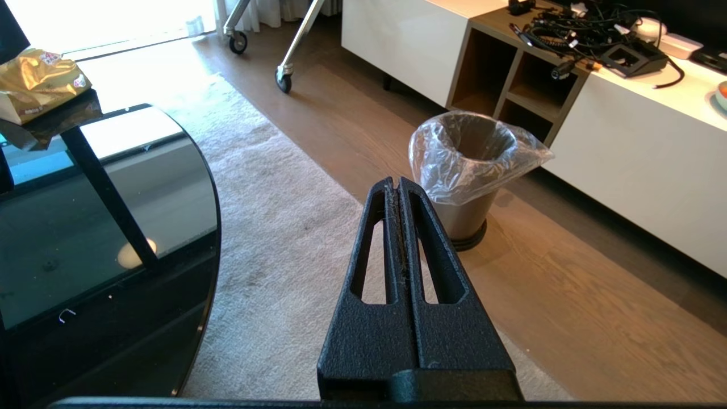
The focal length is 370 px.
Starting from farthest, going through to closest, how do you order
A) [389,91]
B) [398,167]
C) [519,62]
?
[389,91], [398,167], [519,62]

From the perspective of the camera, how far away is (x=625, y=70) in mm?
867

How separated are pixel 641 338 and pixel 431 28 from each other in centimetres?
105.0

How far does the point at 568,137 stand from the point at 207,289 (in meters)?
0.989

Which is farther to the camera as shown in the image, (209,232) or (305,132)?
(305,132)

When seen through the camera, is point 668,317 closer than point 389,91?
Yes

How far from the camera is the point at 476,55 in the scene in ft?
3.885

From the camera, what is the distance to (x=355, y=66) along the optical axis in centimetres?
170.8

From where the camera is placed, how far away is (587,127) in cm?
95.4

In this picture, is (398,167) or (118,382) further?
(398,167)

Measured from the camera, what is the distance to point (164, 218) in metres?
0.433

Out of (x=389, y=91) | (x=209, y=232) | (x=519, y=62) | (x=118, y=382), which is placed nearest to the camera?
(x=118, y=382)

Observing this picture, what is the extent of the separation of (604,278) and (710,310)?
256 mm

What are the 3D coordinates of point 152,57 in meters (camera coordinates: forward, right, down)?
(1.627, -0.939, -0.683)

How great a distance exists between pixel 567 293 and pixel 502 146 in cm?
41.5

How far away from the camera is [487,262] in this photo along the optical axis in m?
1.000

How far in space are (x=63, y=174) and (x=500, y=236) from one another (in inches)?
38.60

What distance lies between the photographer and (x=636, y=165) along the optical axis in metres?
0.907

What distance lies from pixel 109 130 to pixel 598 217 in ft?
4.113

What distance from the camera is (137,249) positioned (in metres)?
0.399

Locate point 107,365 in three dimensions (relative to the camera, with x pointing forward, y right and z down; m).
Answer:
(0.320, -0.223, 0.133)

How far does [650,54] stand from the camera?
0.883 m

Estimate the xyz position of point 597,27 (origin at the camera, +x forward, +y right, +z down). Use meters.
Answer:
(0.950, 0.597, -0.474)
